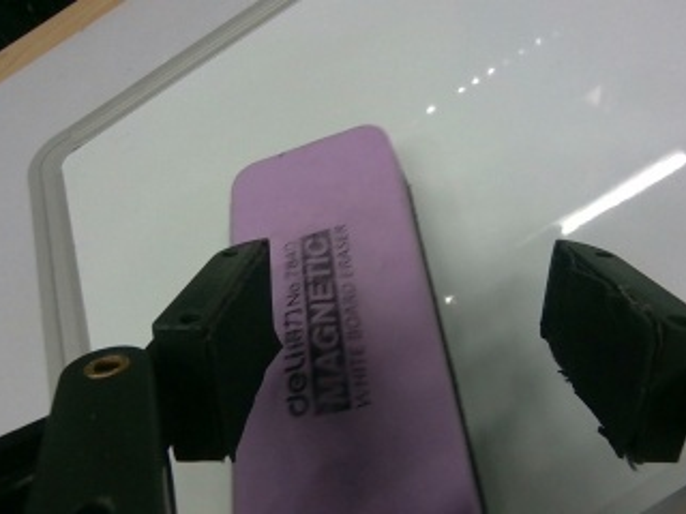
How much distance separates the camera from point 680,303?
70mm

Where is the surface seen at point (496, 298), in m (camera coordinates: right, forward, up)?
(0.043, 0.127, -0.012)

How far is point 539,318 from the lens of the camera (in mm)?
121

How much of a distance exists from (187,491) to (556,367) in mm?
108

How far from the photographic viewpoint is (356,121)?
0.173m

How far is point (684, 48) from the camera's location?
0.458ft

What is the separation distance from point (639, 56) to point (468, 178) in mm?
68

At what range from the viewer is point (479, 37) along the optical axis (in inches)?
6.72

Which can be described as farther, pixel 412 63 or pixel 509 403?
pixel 412 63

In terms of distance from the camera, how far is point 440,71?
17.0 cm

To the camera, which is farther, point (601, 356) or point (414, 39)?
point (414, 39)

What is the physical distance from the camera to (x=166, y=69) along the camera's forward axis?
0.756 ft

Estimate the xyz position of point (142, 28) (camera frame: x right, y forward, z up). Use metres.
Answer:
(-0.119, 0.279, 0.136)

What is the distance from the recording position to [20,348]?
19.7 cm

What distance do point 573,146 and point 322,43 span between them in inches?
4.55

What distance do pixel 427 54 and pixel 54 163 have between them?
181 mm

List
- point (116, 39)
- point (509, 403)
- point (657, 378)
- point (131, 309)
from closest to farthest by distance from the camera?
point (657, 378) < point (509, 403) < point (131, 309) < point (116, 39)
